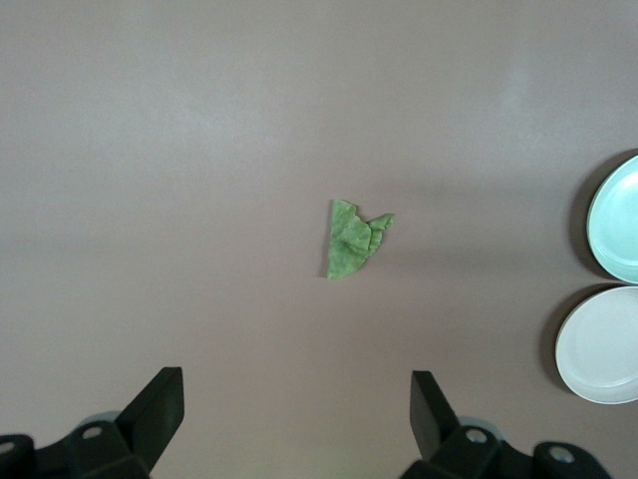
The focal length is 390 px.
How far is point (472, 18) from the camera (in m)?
0.51
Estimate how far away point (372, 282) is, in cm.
58.9
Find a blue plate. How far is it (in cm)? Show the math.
Location: (612, 222)
Edges: (612, 174), (612, 274)
Apparent size = 274 − 174 = 100 px
Physical size ≈ 14.6 cm
Depth = focal length × physical size / apparent size = 390 × 14.6 / 100 = 56.9 cm
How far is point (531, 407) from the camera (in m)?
0.64
